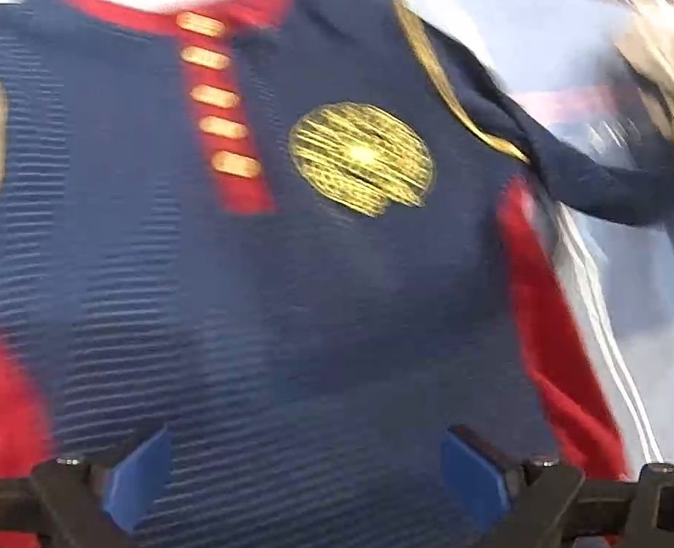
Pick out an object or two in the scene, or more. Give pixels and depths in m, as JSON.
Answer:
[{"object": "navy ribbed long-sleeved shirt", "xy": [240, 271], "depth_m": 0.256}]

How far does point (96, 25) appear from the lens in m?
0.294

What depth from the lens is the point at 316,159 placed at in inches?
11.99

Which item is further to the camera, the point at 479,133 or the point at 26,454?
the point at 479,133

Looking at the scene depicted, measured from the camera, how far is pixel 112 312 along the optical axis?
226 mm

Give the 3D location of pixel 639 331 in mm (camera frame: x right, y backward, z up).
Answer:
(220, -352, -38)

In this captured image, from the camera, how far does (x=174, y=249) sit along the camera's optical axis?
0.252 metres

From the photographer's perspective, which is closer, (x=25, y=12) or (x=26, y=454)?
(x=26, y=454)

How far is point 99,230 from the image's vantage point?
0.807 feet

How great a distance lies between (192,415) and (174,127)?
0.530 feet

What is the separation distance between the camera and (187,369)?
222 mm

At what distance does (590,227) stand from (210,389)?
290 mm

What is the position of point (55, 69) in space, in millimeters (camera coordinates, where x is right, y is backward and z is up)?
(-159, -271, 120)

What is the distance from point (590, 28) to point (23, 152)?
506 mm

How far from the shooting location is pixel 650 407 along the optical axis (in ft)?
1.061

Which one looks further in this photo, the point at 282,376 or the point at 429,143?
the point at 429,143

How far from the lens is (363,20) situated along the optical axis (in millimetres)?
364

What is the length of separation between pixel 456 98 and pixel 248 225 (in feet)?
0.573
